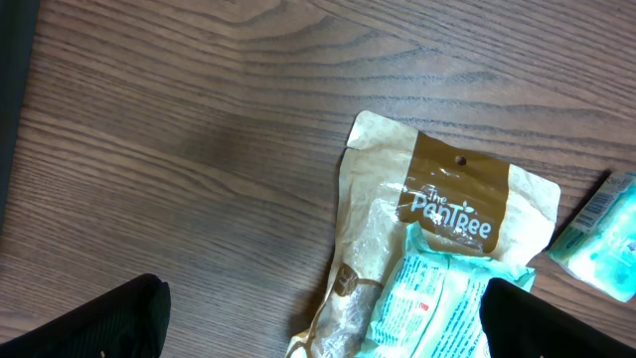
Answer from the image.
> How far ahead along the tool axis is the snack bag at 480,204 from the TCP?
11.1 centimeters in the pointing direction.
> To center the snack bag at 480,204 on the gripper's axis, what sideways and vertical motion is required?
You'd move 10.5 centimeters to the right and 3.4 centimeters down.
